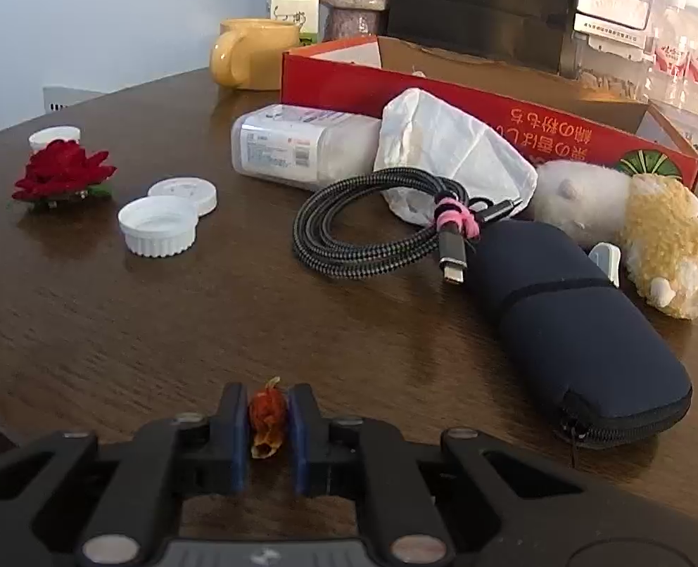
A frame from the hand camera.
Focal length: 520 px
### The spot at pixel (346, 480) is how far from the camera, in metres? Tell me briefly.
Roughly 0.094 meters from the viewpoint.

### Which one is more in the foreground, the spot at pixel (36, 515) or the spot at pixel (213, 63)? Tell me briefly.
Closer: the spot at pixel (36, 515)

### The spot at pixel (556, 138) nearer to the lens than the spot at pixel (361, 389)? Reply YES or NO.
NO

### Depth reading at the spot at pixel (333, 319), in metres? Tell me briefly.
Close to 0.226 meters.

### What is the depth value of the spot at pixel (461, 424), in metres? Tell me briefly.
About 0.184 meters from the camera.

